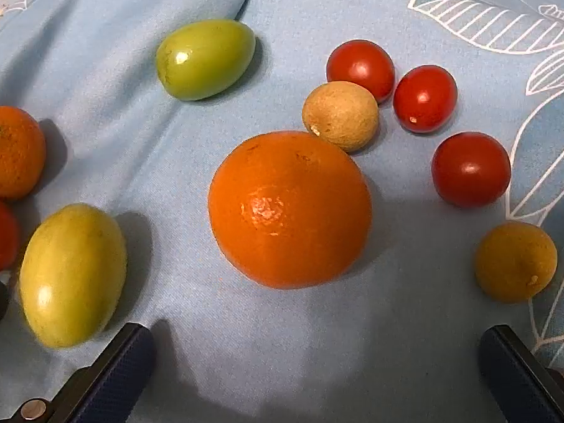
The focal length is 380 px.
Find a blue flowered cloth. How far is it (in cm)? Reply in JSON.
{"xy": [322, 412], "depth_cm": 9.9}
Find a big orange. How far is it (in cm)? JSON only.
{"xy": [289, 209], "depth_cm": 8.9}
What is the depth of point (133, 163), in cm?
14.0
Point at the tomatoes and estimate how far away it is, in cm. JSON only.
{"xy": [424, 98], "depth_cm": 13.5}
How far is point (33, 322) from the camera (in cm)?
8.7
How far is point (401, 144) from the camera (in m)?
0.145
